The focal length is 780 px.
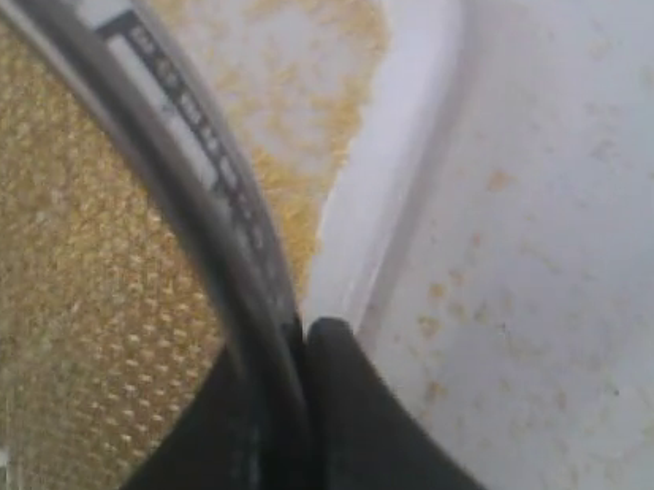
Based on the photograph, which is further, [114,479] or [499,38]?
[499,38]

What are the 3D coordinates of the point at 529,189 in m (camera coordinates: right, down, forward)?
(0.051, -0.014, 0.203)

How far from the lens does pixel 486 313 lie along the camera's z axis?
0.21 metres

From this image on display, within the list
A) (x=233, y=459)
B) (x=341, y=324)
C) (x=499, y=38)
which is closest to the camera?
(x=233, y=459)

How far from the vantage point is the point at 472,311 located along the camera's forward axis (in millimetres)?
210

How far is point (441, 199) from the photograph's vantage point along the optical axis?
0.666ft

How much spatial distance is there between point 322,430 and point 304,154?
11.1cm

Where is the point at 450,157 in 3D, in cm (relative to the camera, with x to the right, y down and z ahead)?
(3.1, -2.2, 20.0)

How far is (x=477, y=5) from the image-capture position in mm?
191

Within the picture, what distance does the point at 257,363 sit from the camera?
3.42 inches

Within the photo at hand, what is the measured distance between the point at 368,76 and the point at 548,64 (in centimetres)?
4.5

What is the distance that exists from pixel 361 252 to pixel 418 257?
0.65 inches

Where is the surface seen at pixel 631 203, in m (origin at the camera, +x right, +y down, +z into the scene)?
(0.076, -0.011, 0.204)

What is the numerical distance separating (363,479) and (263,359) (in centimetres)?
1.7

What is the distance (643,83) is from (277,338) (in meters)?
0.15

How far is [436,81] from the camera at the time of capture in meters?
0.19

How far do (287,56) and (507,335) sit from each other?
9.3 centimetres

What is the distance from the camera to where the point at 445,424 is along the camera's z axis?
21.7 centimetres

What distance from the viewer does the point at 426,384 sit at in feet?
0.70

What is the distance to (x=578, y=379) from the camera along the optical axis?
0.21 metres

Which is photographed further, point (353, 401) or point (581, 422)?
point (581, 422)

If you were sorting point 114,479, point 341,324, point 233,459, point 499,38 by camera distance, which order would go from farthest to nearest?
1. point 499,38
2. point 114,479
3. point 341,324
4. point 233,459

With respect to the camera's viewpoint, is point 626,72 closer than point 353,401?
No
